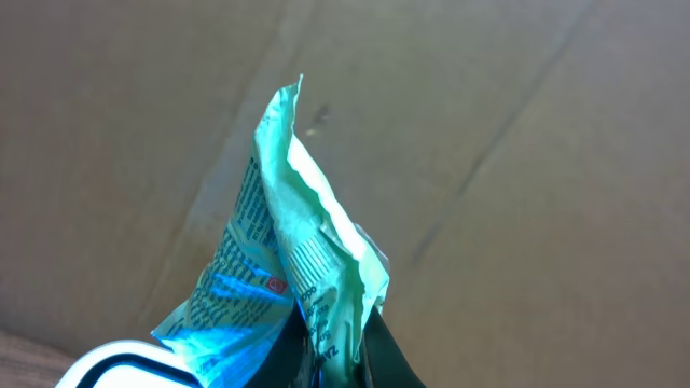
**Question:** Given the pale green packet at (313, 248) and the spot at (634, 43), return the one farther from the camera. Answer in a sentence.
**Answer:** Of the pair the pale green packet at (313, 248) and the spot at (634, 43), the one farther out is the spot at (634, 43).

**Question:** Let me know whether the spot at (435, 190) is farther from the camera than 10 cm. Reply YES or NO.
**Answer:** YES

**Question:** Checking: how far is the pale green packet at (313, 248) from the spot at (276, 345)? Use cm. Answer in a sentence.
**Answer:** The pale green packet at (313, 248) and the spot at (276, 345) sit about 2.3 cm from each other.

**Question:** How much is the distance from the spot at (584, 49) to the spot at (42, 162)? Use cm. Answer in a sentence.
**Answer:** The 3D distance between the spot at (584, 49) and the spot at (42, 162) comes to 34.0 cm.

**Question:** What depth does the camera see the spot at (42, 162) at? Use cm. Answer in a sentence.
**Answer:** The photo places the spot at (42, 162) at a depth of 22.4 cm.

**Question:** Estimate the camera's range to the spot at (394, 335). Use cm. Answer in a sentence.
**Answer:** The spot at (394, 335) has a depth from the camera of 25.1 cm.

